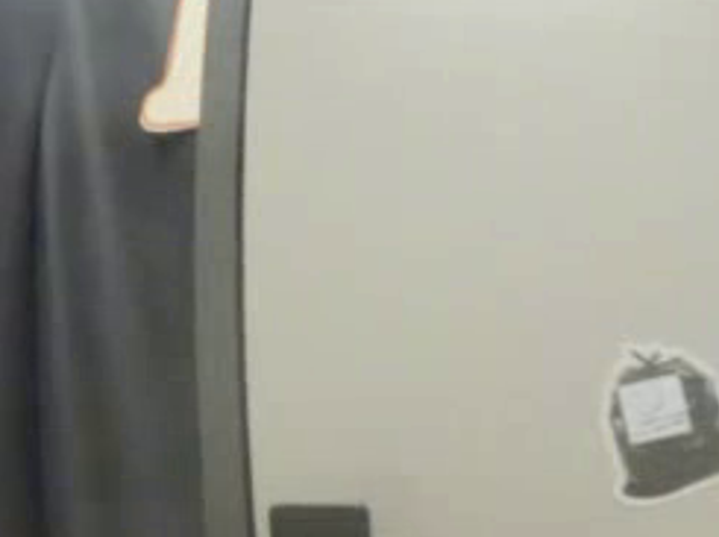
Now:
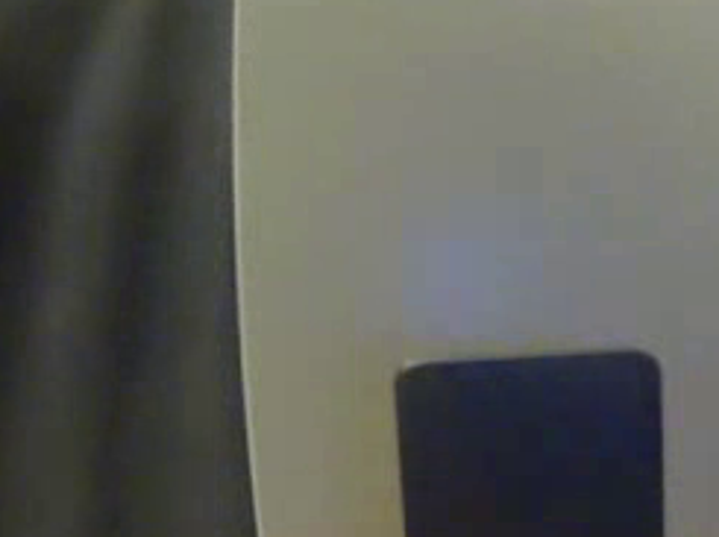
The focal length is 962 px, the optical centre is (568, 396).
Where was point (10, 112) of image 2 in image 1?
out of view
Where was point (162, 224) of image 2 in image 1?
out of view
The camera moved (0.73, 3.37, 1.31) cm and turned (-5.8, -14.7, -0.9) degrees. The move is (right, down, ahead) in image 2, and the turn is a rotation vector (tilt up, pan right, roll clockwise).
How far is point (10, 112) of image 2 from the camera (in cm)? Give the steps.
In image 1: out of view, so can't triangulate
Estimated depth ≈ 72.4 cm
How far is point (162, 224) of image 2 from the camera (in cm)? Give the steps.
In image 1: out of view, so can't triangulate
Estimated depth ≈ 90.0 cm
